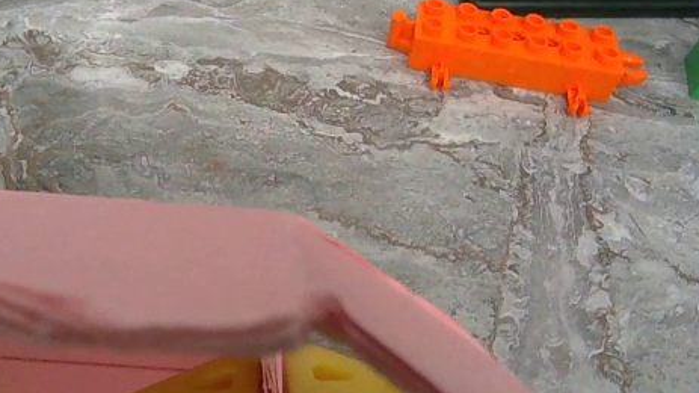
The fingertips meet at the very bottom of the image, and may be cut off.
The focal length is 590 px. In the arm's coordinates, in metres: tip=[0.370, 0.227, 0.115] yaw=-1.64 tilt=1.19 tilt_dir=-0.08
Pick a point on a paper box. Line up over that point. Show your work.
Paper box: pixel (86, 274)
Where the gripper would land: (274, 376)
Offset right in the picture ≈ -0.016 m
Offset up in the picture ≈ -0.010 m, after correcting for the viewing angle (in raw pixels, the point is above the landing spot)
Picture right, in the arm's axes = (cos(yaw), sin(yaw)) = (cos(-1.64), sin(-1.64)) = (-0.069, -0.998)
Picture up, in the arm's axes = (-sin(yaw), cos(yaw)) = (0.998, -0.069)
Move = offset right · picture right + offset up · picture up = -0.016 · (-0.069, -0.998) + (-0.010) · (0.998, -0.069) = (-0.009, 0.017) m
New position = tip + move = (0.370, 0.227) + (-0.009, 0.017) = (0.361, 0.244) m
Distance to move = √((-0.009)² + 0.017²) = 0.019 m
Lined up to begin with (within 0.02 m)? 0.019 < 0.02, so yes
